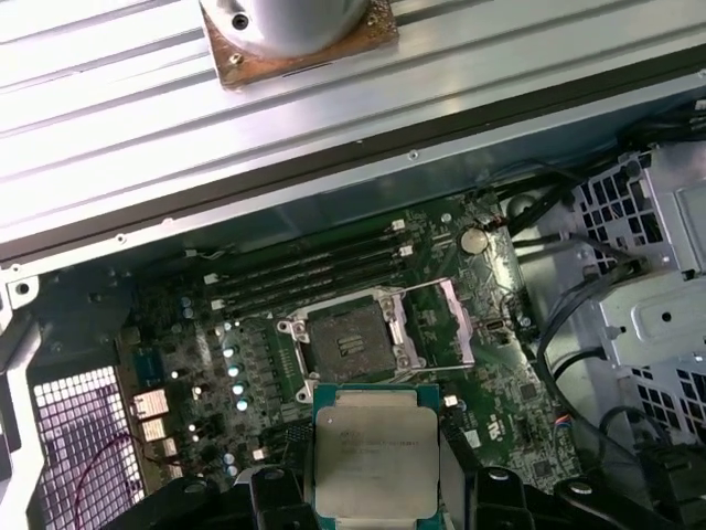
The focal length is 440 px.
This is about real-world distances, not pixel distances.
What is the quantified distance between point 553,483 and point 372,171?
0.933 ft

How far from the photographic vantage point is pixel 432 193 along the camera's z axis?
333 millimetres

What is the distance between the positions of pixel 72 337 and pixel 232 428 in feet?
0.46

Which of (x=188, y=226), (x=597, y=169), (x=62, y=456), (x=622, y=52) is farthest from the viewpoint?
(x=622, y=52)

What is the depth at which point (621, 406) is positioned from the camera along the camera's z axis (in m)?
0.32

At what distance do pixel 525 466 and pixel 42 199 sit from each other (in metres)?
0.45

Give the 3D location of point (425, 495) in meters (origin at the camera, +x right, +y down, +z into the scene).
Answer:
(0.026, 0.077, 0.149)

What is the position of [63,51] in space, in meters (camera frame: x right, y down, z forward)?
(-0.249, -0.189, 0.374)

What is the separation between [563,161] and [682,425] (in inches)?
8.10

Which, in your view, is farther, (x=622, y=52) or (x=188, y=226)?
(x=622, y=52)

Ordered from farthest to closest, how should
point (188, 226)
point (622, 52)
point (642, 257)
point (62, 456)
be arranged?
1. point (622, 52)
2. point (642, 257)
3. point (62, 456)
4. point (188, 226)

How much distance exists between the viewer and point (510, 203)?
362 millimetres

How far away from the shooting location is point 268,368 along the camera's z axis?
335 mm

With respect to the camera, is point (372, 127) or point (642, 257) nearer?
point (642, 257)

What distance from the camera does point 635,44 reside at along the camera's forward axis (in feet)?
1.19

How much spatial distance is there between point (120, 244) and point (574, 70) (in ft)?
1.22

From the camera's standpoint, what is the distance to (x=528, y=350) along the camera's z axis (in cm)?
33.6

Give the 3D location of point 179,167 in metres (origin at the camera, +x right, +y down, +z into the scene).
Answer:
(-0.145, -0.087, 0.369)

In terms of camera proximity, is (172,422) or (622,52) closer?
(172,422)

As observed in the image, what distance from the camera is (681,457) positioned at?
0.849 ft

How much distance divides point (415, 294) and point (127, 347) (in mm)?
220

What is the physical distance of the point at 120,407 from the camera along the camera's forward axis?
300 mm

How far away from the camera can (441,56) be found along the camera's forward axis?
1.225ft
